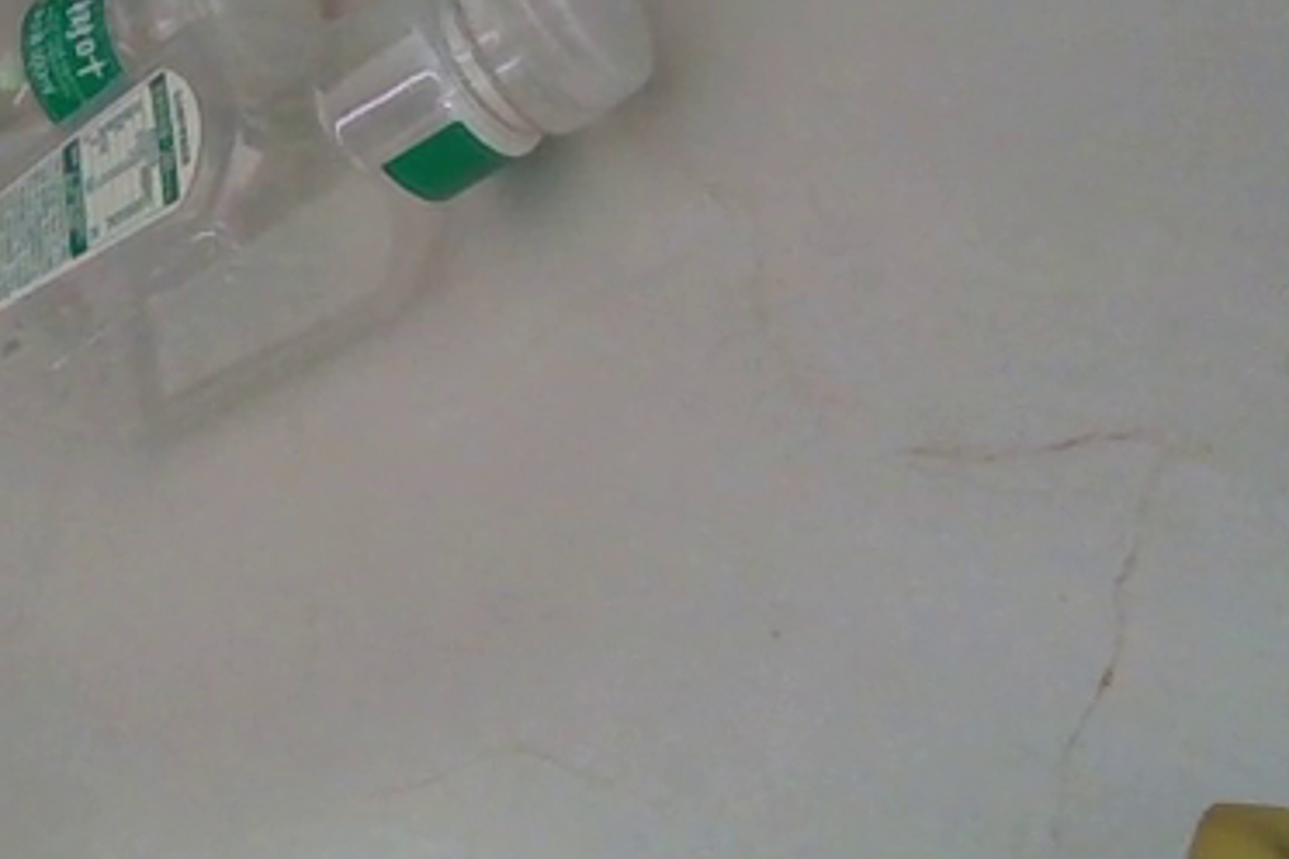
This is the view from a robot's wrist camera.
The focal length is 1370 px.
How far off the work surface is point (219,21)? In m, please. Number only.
0.038
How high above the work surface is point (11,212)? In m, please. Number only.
0.059
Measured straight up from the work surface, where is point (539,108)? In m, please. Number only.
0.031
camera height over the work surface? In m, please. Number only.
0.210
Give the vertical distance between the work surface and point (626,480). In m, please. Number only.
0.000
